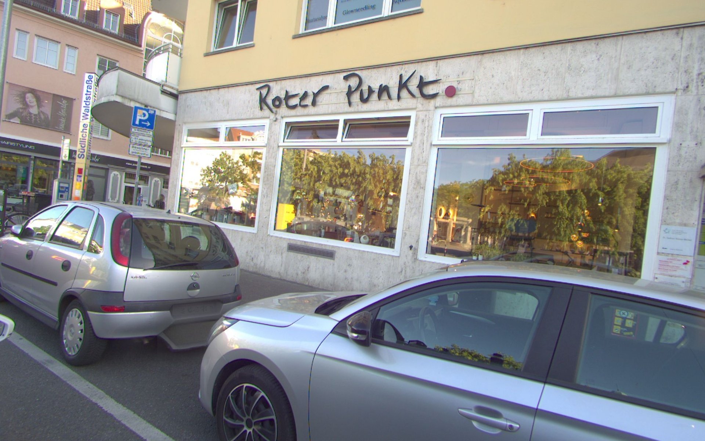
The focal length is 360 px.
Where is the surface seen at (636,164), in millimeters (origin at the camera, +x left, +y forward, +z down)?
(-6241, 8022, -1414)

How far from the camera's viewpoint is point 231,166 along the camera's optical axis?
1159 centimetres

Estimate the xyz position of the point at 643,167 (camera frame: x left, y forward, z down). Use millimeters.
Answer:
(-5584, 6981, -1163)

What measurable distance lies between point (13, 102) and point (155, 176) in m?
8.05

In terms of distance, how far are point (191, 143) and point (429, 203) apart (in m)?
7.00

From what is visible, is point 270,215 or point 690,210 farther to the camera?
point 270,215

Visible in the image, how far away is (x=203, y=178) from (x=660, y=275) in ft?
35.0

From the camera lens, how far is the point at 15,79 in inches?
815

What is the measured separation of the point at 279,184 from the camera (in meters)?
8.15

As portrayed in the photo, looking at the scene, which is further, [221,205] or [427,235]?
[221,205]

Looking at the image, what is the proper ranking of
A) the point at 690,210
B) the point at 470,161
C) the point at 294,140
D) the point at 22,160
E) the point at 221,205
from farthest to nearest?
1. the point at 22,160
2. the point at 470,161
3. the point at 221,205
4. the point at 294,140
5. the point at 690,210

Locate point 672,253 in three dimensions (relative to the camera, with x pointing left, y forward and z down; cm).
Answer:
(-411, 468, 29)

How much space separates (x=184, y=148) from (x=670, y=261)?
1060 cm

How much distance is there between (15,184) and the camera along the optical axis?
83.9 feet

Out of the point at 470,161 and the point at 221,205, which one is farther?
the point at 470,161

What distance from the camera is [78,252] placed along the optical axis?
3.39 metres

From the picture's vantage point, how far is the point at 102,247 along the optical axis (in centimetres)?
314

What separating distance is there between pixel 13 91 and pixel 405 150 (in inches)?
998

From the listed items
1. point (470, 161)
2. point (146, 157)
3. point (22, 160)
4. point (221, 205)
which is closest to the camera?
point (146, 157)

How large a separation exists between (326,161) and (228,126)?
720 centimetres

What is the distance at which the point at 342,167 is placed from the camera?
1718 cm

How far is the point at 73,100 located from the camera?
73.6 ft

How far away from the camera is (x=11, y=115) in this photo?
813 inches
